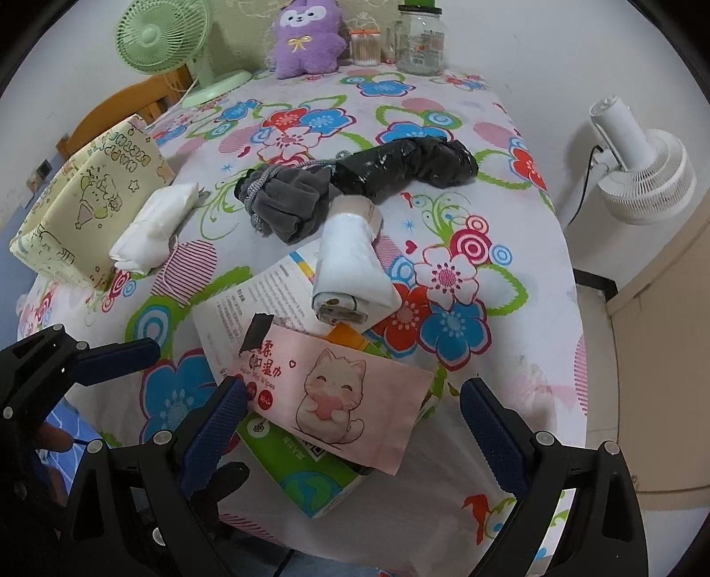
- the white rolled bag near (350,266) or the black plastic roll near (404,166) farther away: the black plastic roll
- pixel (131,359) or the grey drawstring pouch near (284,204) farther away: the grey drawstring pouch near (284,204)
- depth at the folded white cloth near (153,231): 0.16 m
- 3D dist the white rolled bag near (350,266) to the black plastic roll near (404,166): 0.09 m
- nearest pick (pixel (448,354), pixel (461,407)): pixel (461,407)
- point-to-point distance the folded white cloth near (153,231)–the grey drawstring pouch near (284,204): 0.11 m
